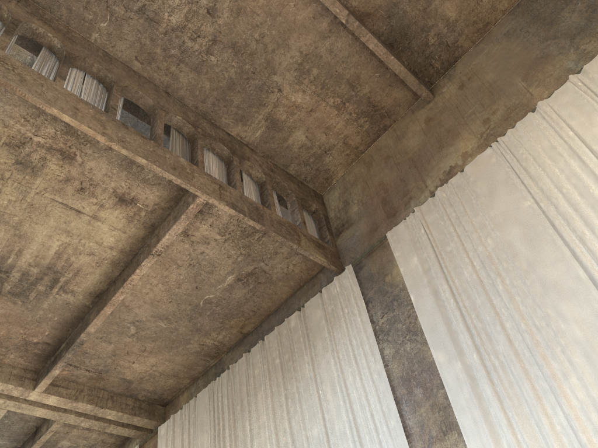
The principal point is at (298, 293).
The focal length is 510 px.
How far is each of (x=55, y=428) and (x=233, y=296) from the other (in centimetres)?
657

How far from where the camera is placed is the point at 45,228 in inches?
384

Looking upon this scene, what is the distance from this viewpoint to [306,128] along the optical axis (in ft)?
37.6

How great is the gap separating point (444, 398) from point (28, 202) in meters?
7.99

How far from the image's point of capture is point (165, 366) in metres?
13.5

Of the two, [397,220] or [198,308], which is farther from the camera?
[198,308]

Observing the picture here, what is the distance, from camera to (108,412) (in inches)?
541

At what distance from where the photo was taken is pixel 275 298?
12182mm

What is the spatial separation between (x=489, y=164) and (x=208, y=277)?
6.14 meters

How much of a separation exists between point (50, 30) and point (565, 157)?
8673 millimetres

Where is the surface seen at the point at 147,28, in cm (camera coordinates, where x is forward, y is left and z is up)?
(948, 280, 489)

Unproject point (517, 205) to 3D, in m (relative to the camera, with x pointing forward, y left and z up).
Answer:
(8.14, -3.46, 1.40)

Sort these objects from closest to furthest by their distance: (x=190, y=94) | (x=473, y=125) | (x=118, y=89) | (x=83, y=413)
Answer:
(x=118, y=89), (x=473, y=125), (x=190, y=94), (x=83, y=413)

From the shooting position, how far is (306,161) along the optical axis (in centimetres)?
1211

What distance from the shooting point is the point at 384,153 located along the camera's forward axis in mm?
11566

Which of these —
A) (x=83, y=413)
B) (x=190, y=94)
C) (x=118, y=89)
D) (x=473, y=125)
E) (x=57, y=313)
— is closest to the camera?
(x=118, y=89)

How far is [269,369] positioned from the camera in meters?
11.5

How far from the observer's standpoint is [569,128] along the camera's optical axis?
7.98m

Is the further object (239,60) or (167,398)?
(167,398)

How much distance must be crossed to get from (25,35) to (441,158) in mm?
7716

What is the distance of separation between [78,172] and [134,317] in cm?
397

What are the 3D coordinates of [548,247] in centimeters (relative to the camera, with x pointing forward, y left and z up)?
(744, -362, 67)
